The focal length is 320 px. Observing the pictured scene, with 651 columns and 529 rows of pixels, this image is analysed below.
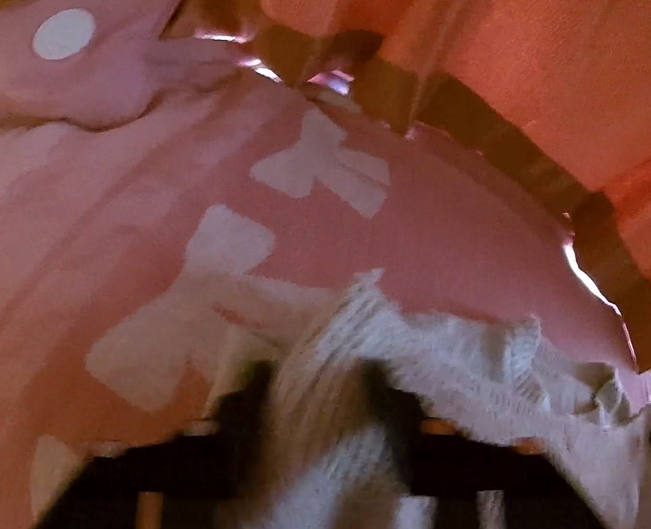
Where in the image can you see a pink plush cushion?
(71, 69)

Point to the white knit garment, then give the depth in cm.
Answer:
(448, 362), 14.2 cm

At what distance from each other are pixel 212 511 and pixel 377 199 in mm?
202

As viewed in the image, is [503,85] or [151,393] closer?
[151,393]

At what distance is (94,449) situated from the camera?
0.258ft

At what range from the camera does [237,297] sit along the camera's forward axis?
0.447 feet

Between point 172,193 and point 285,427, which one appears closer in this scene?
point 285,427

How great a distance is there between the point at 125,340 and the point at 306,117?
21.8 cm

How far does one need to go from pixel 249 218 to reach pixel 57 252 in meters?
0.10

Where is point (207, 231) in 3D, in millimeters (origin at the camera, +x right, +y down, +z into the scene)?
(-59, -18, 152)

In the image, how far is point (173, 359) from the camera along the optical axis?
111 millimetres

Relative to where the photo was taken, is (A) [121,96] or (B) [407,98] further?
(B) [407,98]

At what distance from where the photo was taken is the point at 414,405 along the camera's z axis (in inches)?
3.49

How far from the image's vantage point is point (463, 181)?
28.6 centimetres

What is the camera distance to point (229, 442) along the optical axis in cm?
6.8

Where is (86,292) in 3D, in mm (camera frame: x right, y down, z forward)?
(-104, 10, 109)

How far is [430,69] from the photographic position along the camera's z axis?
22.0cm

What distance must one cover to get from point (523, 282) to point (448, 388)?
15.5 centimetres

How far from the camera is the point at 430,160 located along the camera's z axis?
283 mm

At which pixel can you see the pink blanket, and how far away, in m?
(61,259), 0.111 m
